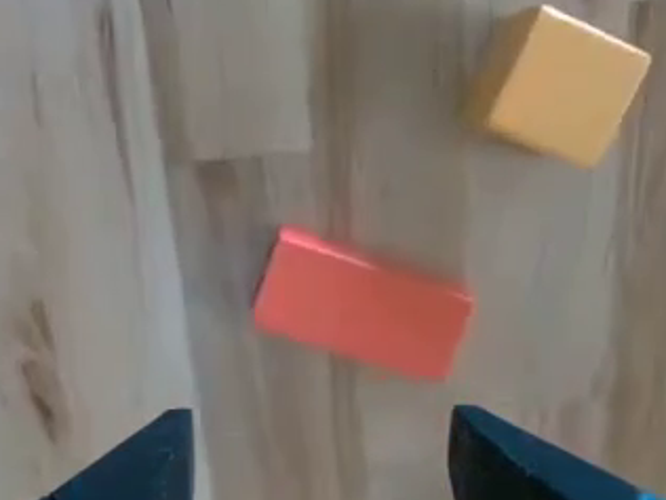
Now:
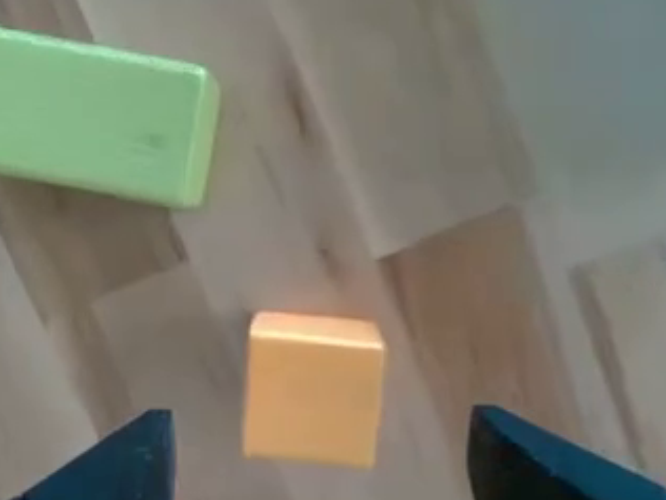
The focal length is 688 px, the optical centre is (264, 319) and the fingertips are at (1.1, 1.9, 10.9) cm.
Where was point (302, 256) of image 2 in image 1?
out of view
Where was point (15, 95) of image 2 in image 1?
out of view
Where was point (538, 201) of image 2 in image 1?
out of view
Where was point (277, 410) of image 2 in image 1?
[534, 86]
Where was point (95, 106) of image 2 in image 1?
out of view
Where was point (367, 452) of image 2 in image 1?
[596, 148]
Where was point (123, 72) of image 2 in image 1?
out of view
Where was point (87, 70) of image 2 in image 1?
out of view
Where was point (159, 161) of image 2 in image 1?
out of view
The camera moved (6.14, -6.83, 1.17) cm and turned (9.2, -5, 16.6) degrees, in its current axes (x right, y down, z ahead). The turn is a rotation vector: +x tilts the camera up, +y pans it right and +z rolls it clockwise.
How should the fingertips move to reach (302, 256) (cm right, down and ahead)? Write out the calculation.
Same point in image 1: out of view, so can't triangulate
Estimated depth ≈ 17.8 cm
Right of the camera = (x - centre x) * depth / focal length = (302 - 264) * 17.8 / 688 = 1.0 cm
Down from the camera = (y - centre y) * depth / focal length = (256 - 319) * 17.8 / 688 = -1.6 cm
From the fingertips = (right, down, depth) - fingertips = (1.0, -1.6, 17.8) - (1.1, 1.9, 10.9) = (-0.1, -3.5, 6.9) cm
Between the fingers? no
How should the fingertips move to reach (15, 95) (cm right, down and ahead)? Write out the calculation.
Same point in image 1: out of view, so can't triangulate
Estimated depth ≈ 14.4 cm
Right of the camera = (x - centre x) * depth / focal length = (15 - 264) * 14.4 / 688 = -5.2 cm
Down from the camera = (y - centre y) * depth / focal length = (95 - 319) * 14.4 / 688 = -4.7 cm
From the fingertips = (right, down, depth) - fingertips = (-5.2, -4.7, 14.4) - (1.1, 1.9, 10.9) = (-6.3, -6.6, 3.5) cm
Between the fingers? no
